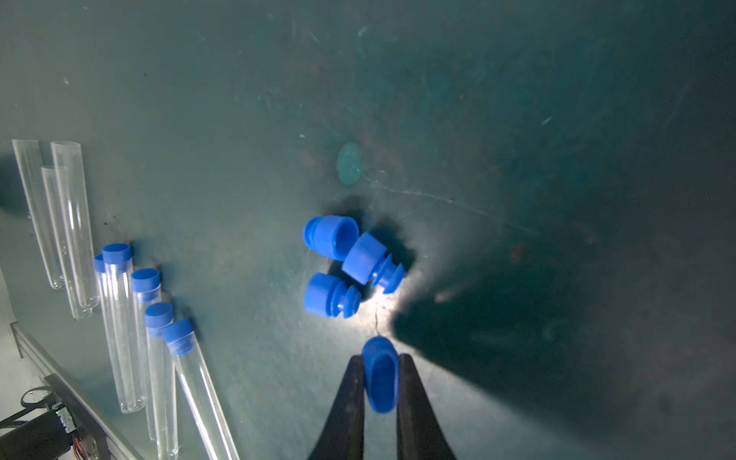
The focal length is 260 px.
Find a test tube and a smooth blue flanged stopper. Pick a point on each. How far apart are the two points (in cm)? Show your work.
Test tube: at (180, 337), depth ≈ 17.5 cm
Smooth blue flanged stopper: at (366, 264), depth ≈ 9.2 cm
Offset in the image plane ≈ 14.2 cm
Depth offset = 17.5 − 9.2 = 8.3 cm
Distance = √(offset in the image plane² + depth offset²) = √(14.2² + 8.3²) = 16.4 cm
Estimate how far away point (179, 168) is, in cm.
16.0
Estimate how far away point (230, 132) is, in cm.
13.4
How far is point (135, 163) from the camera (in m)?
0.185
